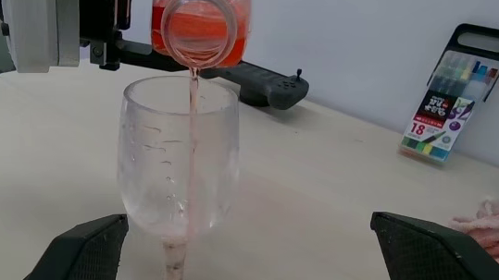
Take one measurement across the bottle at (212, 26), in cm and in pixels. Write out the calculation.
True size ≈ 5.7 cm
Edge pixels: (152, 18), (248, 31)
Size in the image = √((248 - 152)² + (31 - 18)²) = 97 px
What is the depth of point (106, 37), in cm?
21.9
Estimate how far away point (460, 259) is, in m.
0.069
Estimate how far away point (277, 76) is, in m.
0.659
